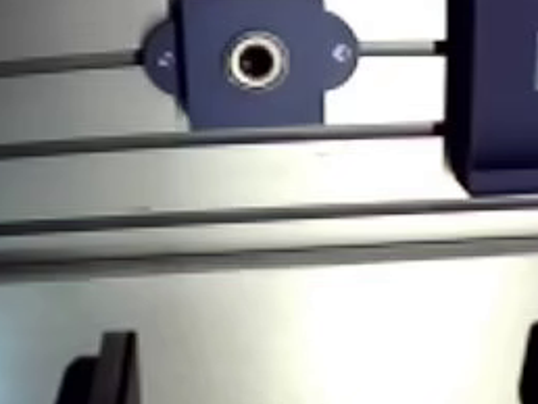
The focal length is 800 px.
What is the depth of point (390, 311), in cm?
50.3
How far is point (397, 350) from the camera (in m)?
0.516
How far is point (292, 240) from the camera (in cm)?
49.2
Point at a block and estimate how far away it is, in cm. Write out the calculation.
Location: (211, 92)
Edges: (144, 62), (357, 54)
Size in the image = √((357 - 144)² + (62 - 54)²) = 213 px
Physical size ≈ 11.7 cm
Depth = focal length × physical size / size in the image = 800 × 11.7 / 213 = 43.9 cm
